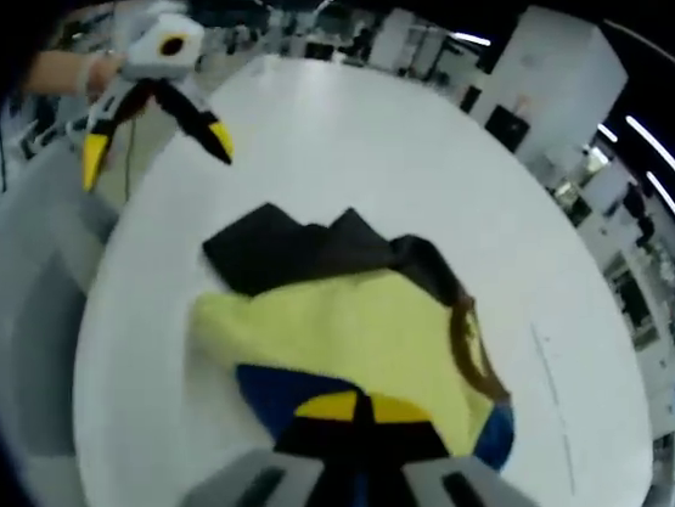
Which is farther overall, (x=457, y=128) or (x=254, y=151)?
(x=457, y=128)

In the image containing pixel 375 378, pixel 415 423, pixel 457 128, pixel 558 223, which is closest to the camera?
pixel 415 423

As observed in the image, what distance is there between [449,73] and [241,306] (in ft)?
18.653

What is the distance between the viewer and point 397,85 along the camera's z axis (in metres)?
1.138

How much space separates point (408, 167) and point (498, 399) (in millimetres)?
431

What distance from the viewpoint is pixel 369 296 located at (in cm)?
25.4

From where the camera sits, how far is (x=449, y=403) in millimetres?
195

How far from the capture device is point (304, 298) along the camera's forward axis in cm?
23.4

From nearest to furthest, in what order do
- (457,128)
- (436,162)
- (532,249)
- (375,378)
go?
(375,378) → (532,249) → (436,162) → (457,128)

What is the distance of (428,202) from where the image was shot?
410mm

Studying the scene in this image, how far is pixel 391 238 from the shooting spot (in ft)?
0.994

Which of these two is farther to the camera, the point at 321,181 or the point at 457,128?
the point at 457,128

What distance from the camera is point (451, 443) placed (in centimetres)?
16.9

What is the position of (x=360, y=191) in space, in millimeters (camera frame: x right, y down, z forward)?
(34, -94, 378)

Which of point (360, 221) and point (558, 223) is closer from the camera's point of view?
point (360, 221)

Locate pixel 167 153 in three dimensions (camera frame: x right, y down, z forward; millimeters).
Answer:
(-296, -177, 347)

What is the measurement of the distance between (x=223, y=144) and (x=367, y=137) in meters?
0.380

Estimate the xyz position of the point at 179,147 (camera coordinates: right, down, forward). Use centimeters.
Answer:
(-28.2, -19.1, 36.3)

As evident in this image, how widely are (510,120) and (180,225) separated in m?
2.695

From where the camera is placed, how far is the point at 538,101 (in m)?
1.581

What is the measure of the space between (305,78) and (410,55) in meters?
5.237

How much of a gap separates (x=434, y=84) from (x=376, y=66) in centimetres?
136.9

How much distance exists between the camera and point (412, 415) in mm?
79
